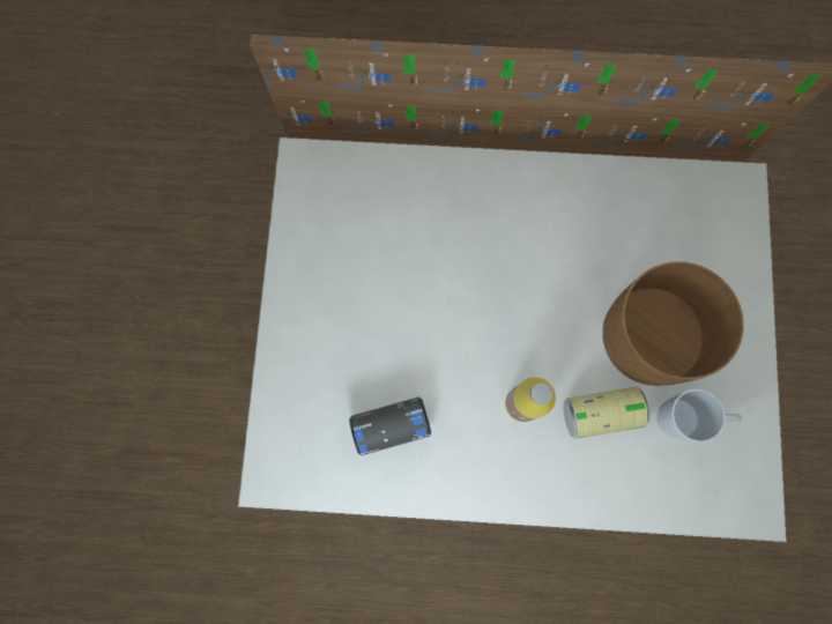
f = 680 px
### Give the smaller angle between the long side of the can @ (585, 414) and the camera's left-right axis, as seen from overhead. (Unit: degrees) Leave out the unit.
9

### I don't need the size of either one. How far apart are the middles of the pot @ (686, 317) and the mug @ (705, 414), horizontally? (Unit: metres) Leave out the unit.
0.144

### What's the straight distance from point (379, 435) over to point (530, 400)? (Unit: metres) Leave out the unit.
0.247

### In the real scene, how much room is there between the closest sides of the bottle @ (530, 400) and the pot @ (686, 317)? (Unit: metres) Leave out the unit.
0.131

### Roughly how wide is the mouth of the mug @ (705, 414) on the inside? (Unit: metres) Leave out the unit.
0.076

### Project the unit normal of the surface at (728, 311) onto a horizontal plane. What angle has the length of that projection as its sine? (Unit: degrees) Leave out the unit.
89

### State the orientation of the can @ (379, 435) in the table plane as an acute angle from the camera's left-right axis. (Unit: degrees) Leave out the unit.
16

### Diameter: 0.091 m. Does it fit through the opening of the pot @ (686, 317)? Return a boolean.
True

